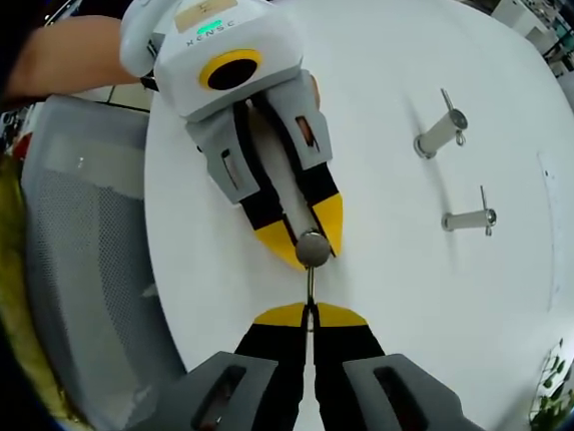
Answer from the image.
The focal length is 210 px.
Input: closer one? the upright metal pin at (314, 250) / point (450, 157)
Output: The upright metal pin at (314, 250).
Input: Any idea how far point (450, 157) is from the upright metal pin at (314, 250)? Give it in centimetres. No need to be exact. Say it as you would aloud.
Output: Eighteen centimetres.
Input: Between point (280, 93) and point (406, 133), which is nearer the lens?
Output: Point (280, 93).
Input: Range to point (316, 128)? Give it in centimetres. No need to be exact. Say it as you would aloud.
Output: Twelve centimetres.
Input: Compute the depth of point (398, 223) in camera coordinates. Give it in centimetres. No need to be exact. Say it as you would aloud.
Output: Seventeen centimetres.
